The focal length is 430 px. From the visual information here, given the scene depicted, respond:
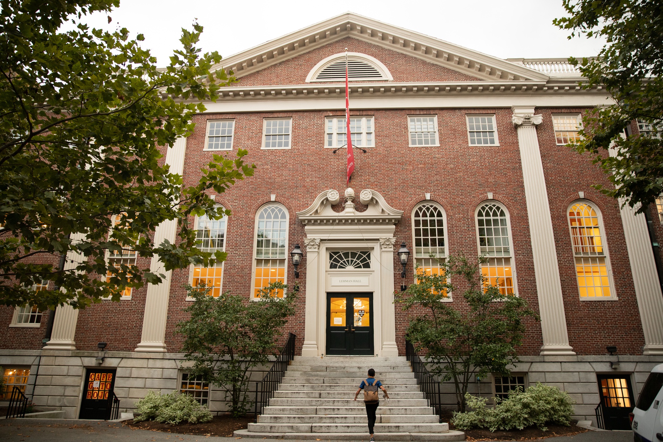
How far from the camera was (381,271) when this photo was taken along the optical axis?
1543cm

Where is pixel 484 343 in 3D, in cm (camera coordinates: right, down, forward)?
(444, 356, 1234)

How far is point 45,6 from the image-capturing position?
7266mm

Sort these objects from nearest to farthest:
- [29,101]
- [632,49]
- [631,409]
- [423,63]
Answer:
[29,101] < [632,49] < [631,409] < [423,63]

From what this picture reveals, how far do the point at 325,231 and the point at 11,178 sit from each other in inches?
398

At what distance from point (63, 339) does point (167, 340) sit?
12.6 feet

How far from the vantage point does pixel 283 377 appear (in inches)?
518

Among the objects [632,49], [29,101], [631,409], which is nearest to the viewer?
[29,101]

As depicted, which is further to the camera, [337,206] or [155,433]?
[337,206]

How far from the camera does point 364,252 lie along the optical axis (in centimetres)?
1602

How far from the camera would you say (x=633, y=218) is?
1546 cm

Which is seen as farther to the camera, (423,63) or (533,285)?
(423,63)

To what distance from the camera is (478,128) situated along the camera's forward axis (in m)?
17.1

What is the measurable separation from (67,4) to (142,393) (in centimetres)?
1204

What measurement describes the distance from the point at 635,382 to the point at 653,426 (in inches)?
329

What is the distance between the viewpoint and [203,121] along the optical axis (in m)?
17.7

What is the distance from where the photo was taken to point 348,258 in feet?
52.5

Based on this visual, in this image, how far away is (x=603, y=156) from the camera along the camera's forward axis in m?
16.6

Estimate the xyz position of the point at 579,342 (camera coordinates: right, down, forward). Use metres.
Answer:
(8.45, 4.12, 14.47)

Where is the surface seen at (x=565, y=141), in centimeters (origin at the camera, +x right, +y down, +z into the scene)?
(923, -314, 1680)

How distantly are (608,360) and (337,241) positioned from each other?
390 inches

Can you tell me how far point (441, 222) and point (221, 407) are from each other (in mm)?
10073

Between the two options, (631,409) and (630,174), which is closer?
(630,174)
